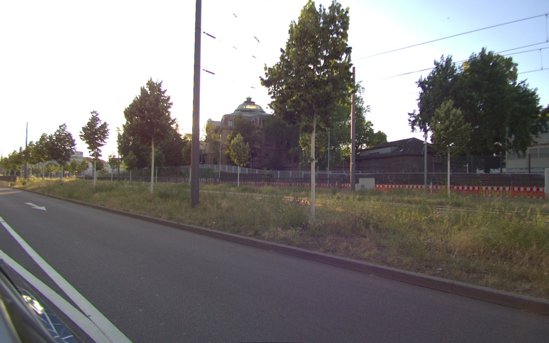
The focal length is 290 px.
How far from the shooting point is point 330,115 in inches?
285

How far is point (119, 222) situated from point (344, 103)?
7.80 metres

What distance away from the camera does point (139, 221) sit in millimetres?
9123

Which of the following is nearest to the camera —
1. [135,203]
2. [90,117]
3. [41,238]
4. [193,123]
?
[41,238]

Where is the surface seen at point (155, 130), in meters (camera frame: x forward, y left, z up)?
(14.24, 5.74, 1.95)

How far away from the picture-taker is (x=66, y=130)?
2839 centimetres

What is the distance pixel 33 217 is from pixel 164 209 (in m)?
4.65

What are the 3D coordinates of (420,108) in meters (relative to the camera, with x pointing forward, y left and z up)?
(36.96, -19.48, 7.77)

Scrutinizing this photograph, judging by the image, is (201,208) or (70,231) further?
(201,208)

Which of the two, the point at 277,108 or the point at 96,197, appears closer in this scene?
the point at 277,108

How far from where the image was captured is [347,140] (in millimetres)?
54347

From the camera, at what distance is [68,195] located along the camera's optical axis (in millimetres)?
19939

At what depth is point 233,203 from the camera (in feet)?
37.0

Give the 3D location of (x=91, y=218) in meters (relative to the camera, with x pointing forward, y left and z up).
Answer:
(10.10, 6.34, -1.65)

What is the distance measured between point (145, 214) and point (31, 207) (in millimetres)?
7684

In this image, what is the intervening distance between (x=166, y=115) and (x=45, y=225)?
7031 millimetres

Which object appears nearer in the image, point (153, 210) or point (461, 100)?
point (153, 210)

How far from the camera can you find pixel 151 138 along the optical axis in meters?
14.6

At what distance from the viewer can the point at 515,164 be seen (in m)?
37.2

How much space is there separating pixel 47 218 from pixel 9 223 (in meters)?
1.14

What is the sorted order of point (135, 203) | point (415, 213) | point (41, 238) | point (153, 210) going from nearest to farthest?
point (41, 238) < point (415, 213) < point (153, 210) < point (135, 203)

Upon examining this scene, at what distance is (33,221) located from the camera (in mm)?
9565

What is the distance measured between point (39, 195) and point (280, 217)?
2135 centimetres
